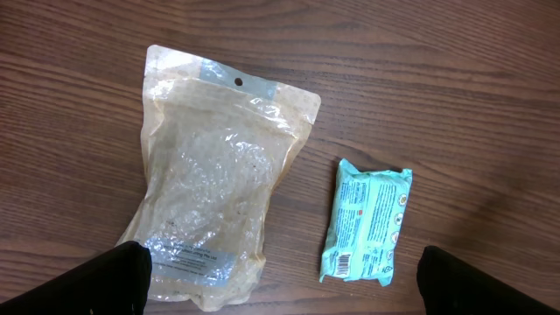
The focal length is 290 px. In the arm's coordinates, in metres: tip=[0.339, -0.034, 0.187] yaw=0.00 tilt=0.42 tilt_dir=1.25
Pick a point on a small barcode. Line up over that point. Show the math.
Small barcode: pixel (343, 263)
Spot straight below the gripper: (253, 186)
Error right in the picture ≈ 0.092 m
Error up in the picture ≈ -0.083 m
Picture right, in the arm's axes = (cos(yaw), sin(yaw)) = (cos(0.00), sin(0.00)) = (1.000, 0.000)
Picture up, in the arm's axes = (-sin(yaw), cos(yaw)) = (0.000, 1.000)
Move = error right × picture right + error up × picture up = 0.092 × (1.000, 0.000) + (-0.083) × (0.000, 1.000) = (0.092, -0.083) m
Target = tip + move = (0.339, -0.034) + (0.092, -0.083) = (0.431, -0.117) m
Length of the move = √(0.092² + (-0.083)²) = 0.124 m
Lined up already (within 0.02 m)? 0.124 ≥ 0.02, so no
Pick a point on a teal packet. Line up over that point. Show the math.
Teal packet: pixel (372, 192)
Spot straight below the gripper: (253, 186)
Error right in the picture ≈ 0.115 m
Error up in the picture ≈ -0.008 m
Picture right, in the arm's axes = (cos(yaw), sin(yaw)) = (cos(0.00), sin(0.00)) = (1.000, 0.000)
Picture up, in the arm's axes = (-sin(yaw), cos(yaw)) = (0.000, 1.000)
Move = error right × picture right + error up × picture up = 0.115 × (1.000, 0.000) + (-0.008) × (0.000, 1.000) = (0.115, -0.008) m
Target = tip + move = (0.339, -0.034) + (0.115, -0.008) = (0.454, -0.042) m
Length of the move = √(0.115² + (-0.008)²) = 0.115 m
Lined up already (within 0.02 m)? 0.115 ≥ 0.02, so no
